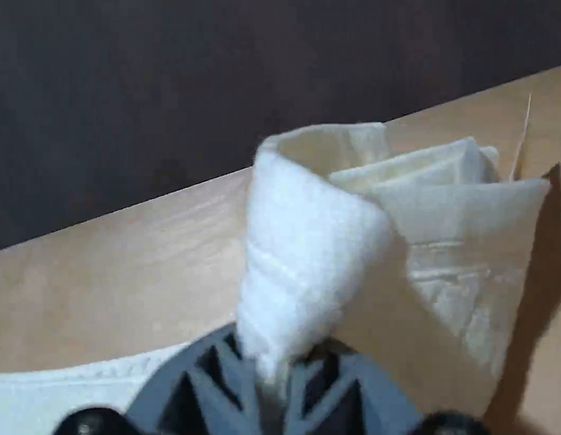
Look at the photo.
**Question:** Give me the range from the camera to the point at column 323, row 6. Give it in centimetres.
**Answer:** 79.9 cm

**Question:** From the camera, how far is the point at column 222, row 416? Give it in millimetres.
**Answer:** 88 mm

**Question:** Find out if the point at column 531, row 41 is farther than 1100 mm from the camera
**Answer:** nope

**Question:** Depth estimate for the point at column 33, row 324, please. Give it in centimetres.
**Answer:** 32.5 cm

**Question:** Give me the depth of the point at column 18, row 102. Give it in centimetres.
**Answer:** 89.5 cm

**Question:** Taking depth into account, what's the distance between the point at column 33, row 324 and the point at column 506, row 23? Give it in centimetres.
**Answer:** 82.5 cm

